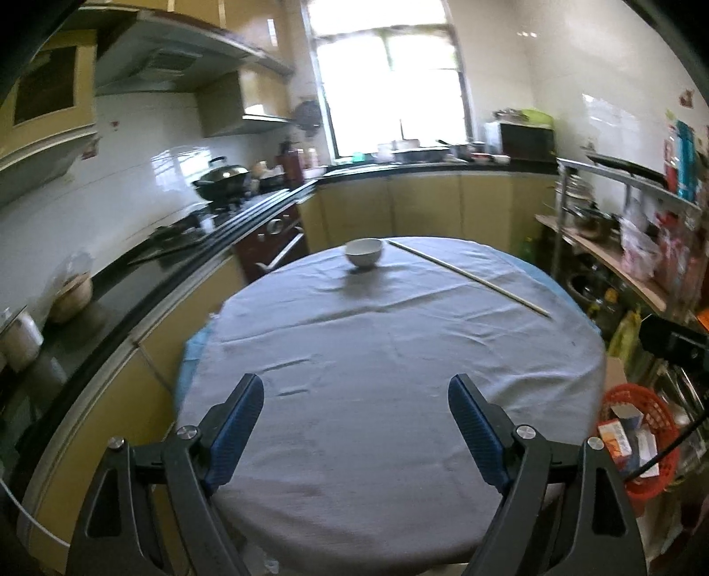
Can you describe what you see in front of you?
I see a kitchen with a cloth-covered table holding a bowl and a long thin stick, surrounded by yellowish cabinets with dark countertops, a bright window and a cluttered metal shelf on the right.
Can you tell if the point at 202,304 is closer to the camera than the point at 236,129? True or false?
True
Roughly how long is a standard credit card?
A standard credit card is about 8.6 centimetres long.
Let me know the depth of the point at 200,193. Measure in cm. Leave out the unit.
103.1
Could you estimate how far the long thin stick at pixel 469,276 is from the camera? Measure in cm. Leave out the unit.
60.6
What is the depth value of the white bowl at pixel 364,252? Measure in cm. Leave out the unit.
73.5
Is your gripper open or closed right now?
My gripper is open, with its two fingers spread well apart.
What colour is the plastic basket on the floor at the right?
The basket is red.
